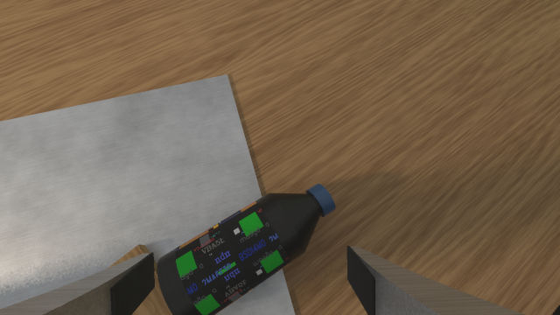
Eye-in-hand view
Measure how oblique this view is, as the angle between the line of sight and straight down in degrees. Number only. 22
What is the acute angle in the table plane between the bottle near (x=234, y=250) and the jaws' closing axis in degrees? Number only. 30
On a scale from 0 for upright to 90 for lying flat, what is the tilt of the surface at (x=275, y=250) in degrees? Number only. 59
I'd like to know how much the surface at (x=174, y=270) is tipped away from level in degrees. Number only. 23
